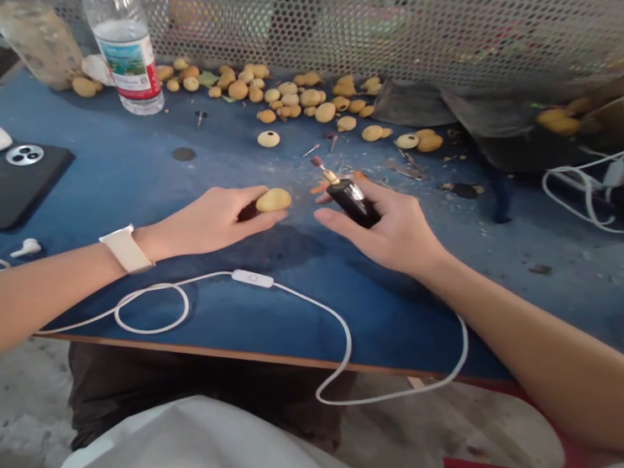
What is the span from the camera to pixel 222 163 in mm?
337

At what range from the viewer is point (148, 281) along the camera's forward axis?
0.796 ft

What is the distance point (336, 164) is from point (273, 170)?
0.304 ft

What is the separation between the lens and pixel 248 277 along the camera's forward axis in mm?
269

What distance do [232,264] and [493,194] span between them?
38.2 cm

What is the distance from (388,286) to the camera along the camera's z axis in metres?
0.326

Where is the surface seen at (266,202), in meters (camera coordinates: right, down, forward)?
(-0.056, -0.051, 0.319)

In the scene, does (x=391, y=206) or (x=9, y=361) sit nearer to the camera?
(x=391, y=206)

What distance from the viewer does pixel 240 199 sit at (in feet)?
1.000

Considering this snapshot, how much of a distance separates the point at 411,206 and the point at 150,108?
0.386m

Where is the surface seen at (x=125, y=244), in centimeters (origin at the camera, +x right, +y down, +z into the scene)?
(-15.7, 1.3, 19.1)

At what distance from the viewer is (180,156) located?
0.321 meters

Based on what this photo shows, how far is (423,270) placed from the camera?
0.279m

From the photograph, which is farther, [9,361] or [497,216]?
[9,361]

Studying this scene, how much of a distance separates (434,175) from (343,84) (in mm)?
249

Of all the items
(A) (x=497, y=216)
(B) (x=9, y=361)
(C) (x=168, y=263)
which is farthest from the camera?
(B) (x=9, y=361)

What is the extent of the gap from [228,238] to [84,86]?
1.300 ft

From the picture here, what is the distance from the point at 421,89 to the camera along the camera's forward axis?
523 mm

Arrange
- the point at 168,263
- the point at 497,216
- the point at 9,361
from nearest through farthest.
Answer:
the point at 168,263, the point at 497,216, the point at 9,361

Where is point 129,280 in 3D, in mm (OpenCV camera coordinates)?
(-191, 68, 240)

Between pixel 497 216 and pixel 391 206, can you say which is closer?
pixel 391 206

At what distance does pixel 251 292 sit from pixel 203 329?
2.67 inches

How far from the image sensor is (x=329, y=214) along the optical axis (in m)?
0.261
